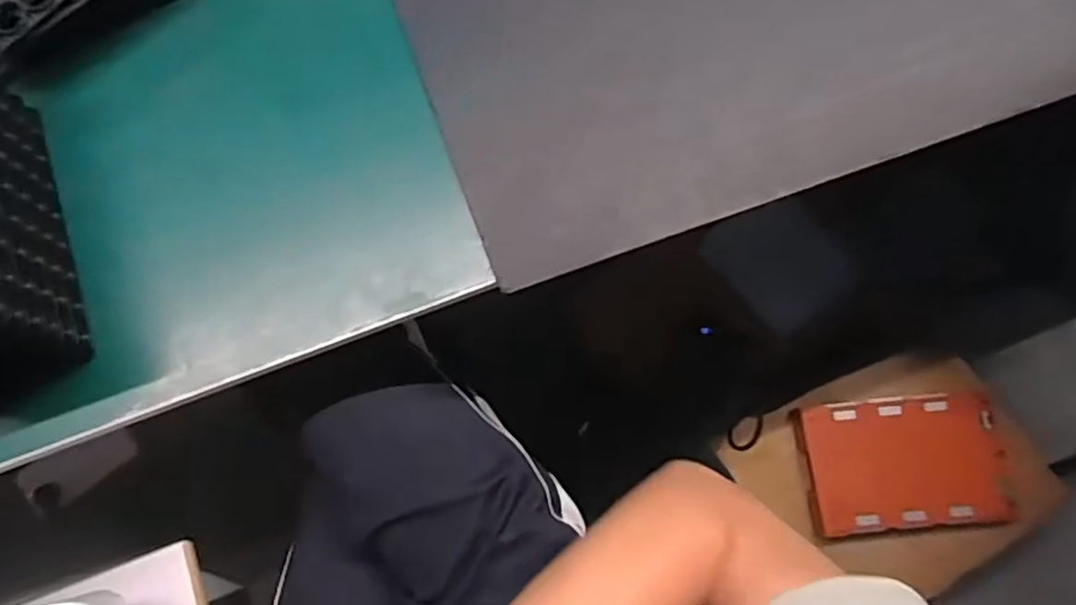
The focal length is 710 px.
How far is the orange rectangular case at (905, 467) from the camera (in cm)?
93.4
